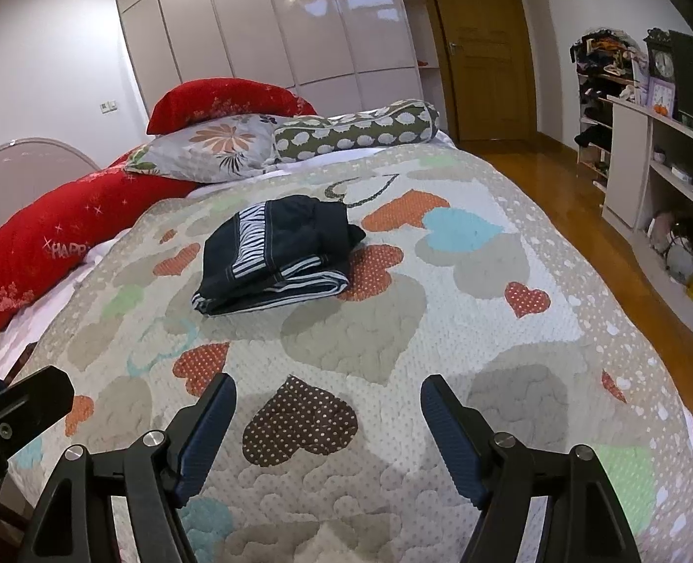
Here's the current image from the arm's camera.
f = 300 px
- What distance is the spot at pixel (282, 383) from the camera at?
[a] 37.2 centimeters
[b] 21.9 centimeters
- b
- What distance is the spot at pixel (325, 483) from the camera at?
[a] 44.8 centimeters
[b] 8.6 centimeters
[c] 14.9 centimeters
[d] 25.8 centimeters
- c
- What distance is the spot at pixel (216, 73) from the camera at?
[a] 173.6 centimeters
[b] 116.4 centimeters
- a
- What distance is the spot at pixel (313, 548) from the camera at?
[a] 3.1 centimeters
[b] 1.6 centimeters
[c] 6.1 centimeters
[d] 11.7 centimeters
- d
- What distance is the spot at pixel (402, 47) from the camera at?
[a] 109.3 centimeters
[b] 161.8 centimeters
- b
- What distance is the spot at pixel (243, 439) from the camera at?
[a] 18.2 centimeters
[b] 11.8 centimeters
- a
